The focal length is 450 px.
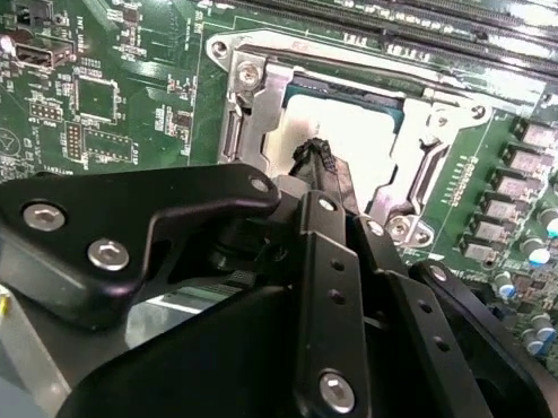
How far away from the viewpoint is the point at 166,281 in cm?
10.3

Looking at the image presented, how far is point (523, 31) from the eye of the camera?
14.2 centimetres

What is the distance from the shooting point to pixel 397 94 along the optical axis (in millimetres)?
154

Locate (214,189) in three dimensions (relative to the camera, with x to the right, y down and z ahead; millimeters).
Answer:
(-15, -5, 105)

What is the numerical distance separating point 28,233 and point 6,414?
0.13 metres

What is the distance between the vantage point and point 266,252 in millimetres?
115

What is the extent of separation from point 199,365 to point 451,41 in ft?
0.43

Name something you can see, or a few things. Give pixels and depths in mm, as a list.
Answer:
- cpu [351,128]: 160 mm

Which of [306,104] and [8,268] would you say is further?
[306,104]

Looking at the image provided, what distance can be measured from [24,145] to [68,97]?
0.03 meters

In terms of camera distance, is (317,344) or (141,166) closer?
(317,344)

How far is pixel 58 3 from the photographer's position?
0.16 metres

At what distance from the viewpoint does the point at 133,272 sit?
0.242ft

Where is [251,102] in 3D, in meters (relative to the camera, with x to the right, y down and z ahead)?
(-0.010, -0.039, 0.165)

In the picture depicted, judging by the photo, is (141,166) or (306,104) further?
(141,166)

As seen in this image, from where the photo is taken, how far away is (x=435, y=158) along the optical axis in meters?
0.17

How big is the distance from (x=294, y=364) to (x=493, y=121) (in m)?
0.13

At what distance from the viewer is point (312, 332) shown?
0.07m
